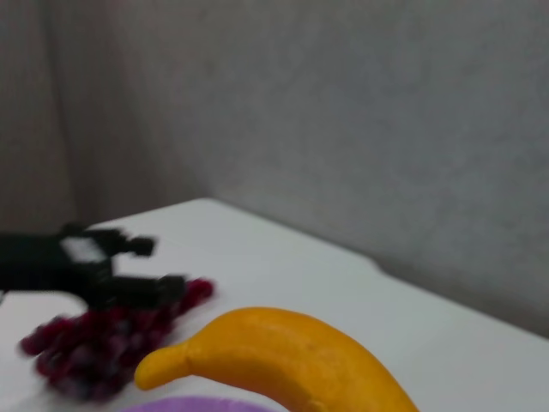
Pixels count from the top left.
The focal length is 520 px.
Which is further into the scene, pixel [425, 360] or pixel [322, 218]? pixel [322, 218]
What's the distance to pixel [141, 172] from the camera position? In meters, please. 1.160
Quick one: depth of pixel [195, 318]? In meters, please. 0.573
